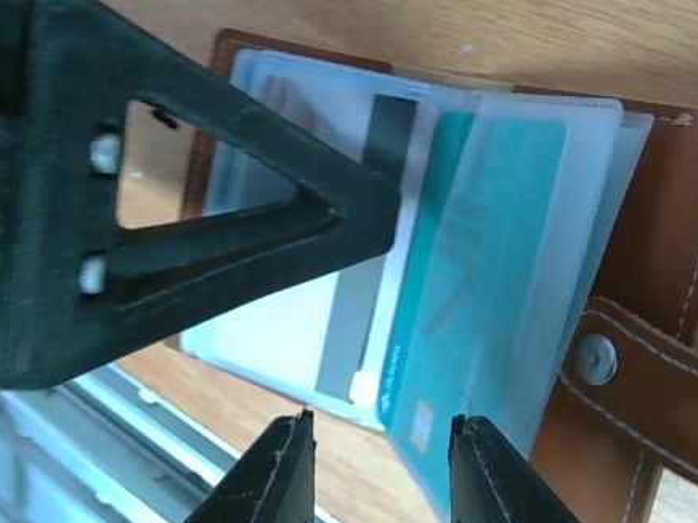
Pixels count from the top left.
Query: How far do you reckon the spot at pixel (459, 212) is from the spot at pixel (320, 13)? (Unit: meters) A rough figure will do. Use a full sentence.
Result: As the crow flies, the spot at pixel (459, 212) to the spot at pixel (320, 13) is 0.08 metres.
Query: How far do you reckon the spot at pixel (270, 121) is from the spot at pixel (426, 398)? (Unit: meters) A rough figure will do. Use a full sentence.
Result: As the crow flies, the spot at pixel (270, 121) to the spot at pixel (426, 398) is 0.08 metres.
Query: How far do you reckon the spot at pixel (413, 148) is from the spot at pixel (413, 397)? (Unit: meters) A rough figure will do. Use a full sentence.
Result: As the crow flies, the spot at pixel (413, 148) to the spot at pixel (413, 397) is 0.06 metres.
Query: Find the depth of the spot at pixel (270, 121). (Unit: meters) A rough figure will do. Use a full sentence.
Result: From the lens, the spot at pixel (270, 121) is about 0.12 metres away.
